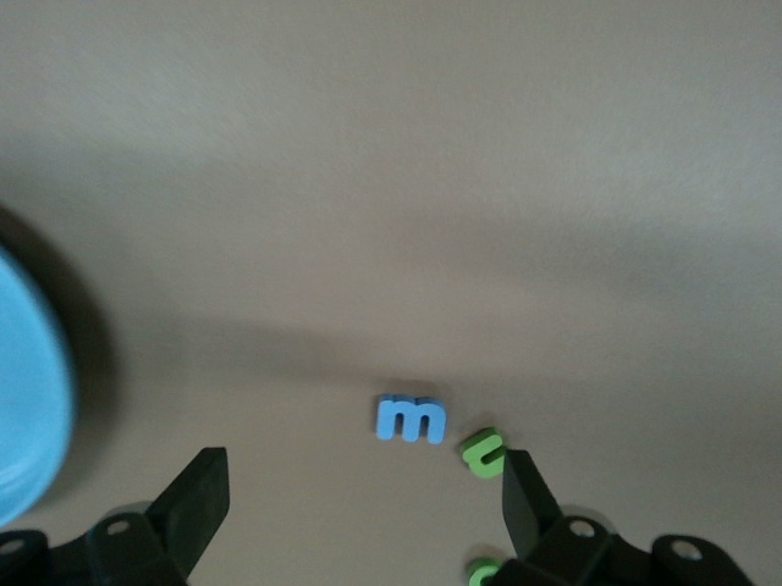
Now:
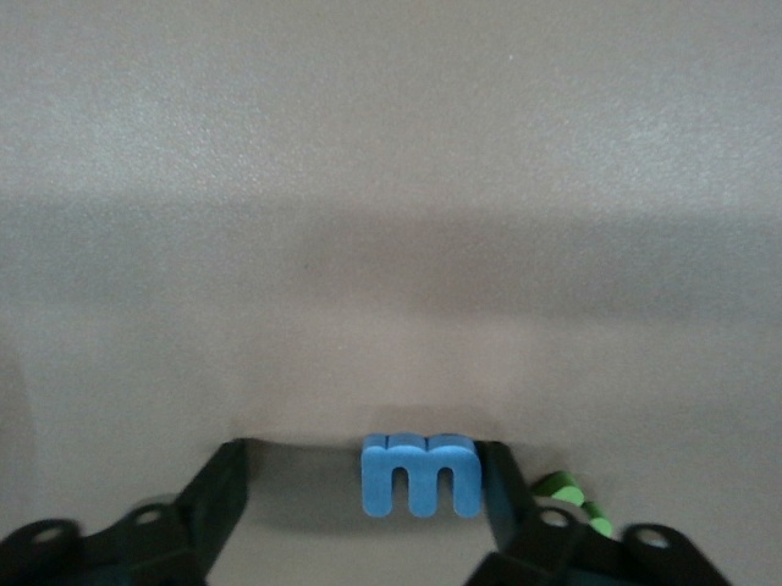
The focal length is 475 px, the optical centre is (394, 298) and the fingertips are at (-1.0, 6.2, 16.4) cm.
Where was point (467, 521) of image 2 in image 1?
[433, 446]
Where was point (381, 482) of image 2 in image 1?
[388, 420]
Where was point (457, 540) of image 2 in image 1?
[425, 456]
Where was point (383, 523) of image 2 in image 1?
[385, 442]
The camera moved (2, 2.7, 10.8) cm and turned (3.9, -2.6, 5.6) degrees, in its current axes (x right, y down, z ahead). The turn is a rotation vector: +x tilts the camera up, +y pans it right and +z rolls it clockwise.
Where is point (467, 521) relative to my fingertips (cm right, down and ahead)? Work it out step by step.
Same point in image 1: (433, 446)
Lens distortion: small
With the camera's turn undone = (433, 446) rotated by (-3.9, 2.6, -5.6) degrees = (472, 477)
Disparity in y = 477 - 521 = -44 px
Pixels from centre = 477 - 298 = 179 px
Depth = (focal length · move down - pixels from centre · move ahead) / disparity = (475 · 2.7 - 179 · 10.8) / (-44) = (1282.5 - 1933.2) / (-44) = -650.7 / (-44) = 14.8 cm
Right of the camera = (x - centre x) · depth / focal length = (467 - 394) · 14.8 / 475 = 2.3 cm
Down from the camera = (y - centre y) · depth / focal length = (521 - 298) · 14.8 / 475 = 6.9 cm
Offset = (right, down, depth) - fingertips = (2.3, 6.9, 14.8) - (-1.0, 6.2, 16.4) = (3.3, 0.7, -1.6) cm
Between the fingers? maybe
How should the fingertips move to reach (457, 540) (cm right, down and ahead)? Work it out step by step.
Same point in image 1: (425, 456)
Lens distortion: small
With the camera's turn undone = (425, 456) rotated by (-3.9, 2.6, -5.6) degrees = (465, 489)
Disparity in y = 489 - 540 = -51 px
Pixels from centre = 489 - 298 = 191 px
Depth = (focal length · move down - pixels from centre · move ahead) / disparity = (475 · 2.7 - 191 · 10.8) / (-51) = (1282.5 - 2062.8) / (-51) = -780.3 / (-51) = 15.3 cm
Right of the camera = (x - centre x) · depth / focal length = (457 - 394) · 15.3 / 475 = 2.0 cm
Down from the camera = (y - centre y) · depth / focal length = (540 - 298) · 15.3 / 475 = 7.8 cm
Offset = (right, down, depth) - fingertips = (2.0, 7.8, 15.3) - (-1.0, 6.2, 16.4) = (3.0, 1.6, -1.1) cm
Between the fingers? maybe
